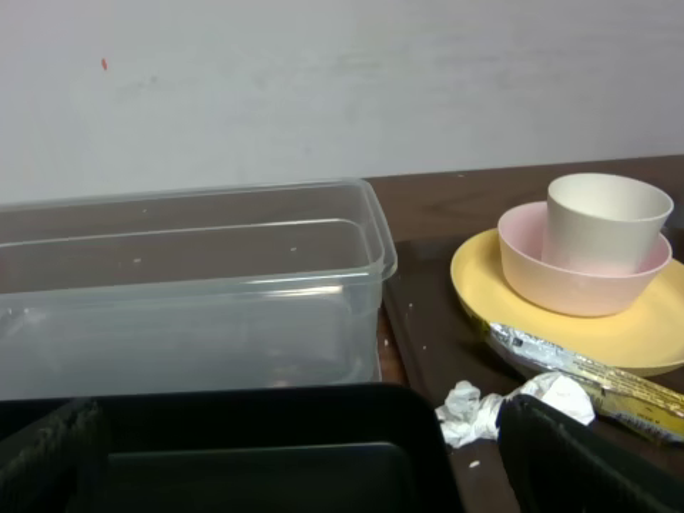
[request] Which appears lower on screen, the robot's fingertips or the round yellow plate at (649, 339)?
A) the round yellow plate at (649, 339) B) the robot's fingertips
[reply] B
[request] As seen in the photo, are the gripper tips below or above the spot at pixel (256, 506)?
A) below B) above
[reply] B
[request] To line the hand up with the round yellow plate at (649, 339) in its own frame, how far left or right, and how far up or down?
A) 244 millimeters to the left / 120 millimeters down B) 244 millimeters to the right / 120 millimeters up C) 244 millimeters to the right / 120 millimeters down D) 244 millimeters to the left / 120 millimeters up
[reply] C
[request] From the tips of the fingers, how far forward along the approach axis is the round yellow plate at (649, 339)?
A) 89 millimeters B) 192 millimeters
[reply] B
